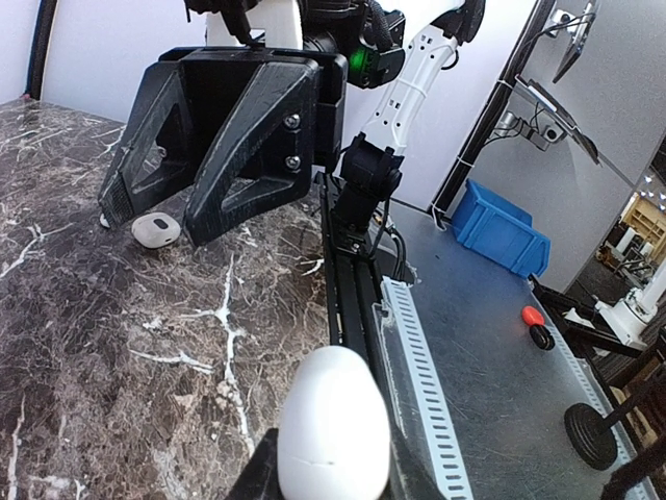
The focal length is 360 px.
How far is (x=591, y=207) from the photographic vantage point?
1.05 metres

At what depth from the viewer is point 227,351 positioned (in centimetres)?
29.5

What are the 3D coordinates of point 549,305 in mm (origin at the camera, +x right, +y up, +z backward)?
(493, -118, -669)

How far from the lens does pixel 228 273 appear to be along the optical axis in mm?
382

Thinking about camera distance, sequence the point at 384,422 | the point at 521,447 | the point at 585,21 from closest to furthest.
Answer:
the point at 384,422, the point at 521,447, the point at 585,21

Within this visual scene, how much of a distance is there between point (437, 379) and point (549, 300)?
0.49 meters

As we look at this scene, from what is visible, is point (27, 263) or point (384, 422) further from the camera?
point (27, 263)

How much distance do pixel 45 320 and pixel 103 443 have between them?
12.0 cm

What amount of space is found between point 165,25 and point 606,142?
4.266 ft

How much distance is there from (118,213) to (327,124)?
103mm

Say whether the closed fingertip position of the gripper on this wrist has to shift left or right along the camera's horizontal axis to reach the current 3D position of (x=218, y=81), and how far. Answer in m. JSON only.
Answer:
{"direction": "left", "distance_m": 0.052}

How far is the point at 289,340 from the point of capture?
1.107ft

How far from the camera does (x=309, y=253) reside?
48.0 centimetres

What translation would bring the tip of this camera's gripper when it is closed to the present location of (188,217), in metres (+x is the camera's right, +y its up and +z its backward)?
(-0.045, 0.065, -0.015)

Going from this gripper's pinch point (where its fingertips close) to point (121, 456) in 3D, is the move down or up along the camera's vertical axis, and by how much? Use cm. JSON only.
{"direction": "down", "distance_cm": 8.1}

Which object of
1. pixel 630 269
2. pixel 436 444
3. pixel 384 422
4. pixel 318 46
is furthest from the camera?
pixel 630 269

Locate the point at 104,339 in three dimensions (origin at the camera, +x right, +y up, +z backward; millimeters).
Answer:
(-180, -71, -248)

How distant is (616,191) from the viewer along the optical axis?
39.84 inches

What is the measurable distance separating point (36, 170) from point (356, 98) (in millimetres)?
599

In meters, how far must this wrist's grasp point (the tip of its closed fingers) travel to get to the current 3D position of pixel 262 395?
0.20

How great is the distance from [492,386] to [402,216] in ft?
1.40

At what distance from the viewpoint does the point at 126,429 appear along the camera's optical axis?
0.20m

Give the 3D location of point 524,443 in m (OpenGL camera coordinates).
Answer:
(0.226, -0.216, -0.319)

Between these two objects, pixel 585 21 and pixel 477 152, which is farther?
pixel 477 152

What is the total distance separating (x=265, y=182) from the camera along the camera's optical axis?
0.514ft

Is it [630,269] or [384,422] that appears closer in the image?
[384,422]

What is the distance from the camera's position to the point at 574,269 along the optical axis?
1.20 meters
